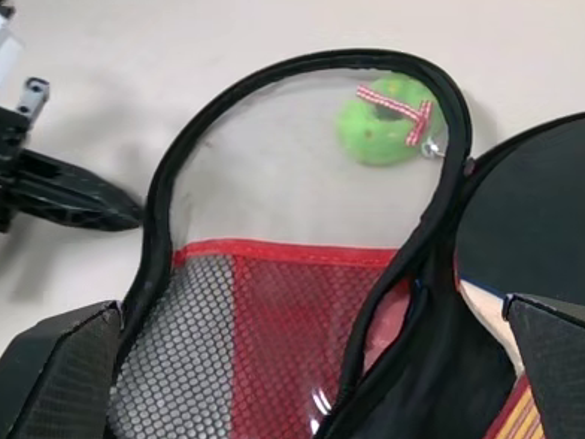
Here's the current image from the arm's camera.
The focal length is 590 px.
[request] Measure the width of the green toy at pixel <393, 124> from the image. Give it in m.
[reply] 0.057m
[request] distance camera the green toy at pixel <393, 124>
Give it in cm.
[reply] 32.3cm
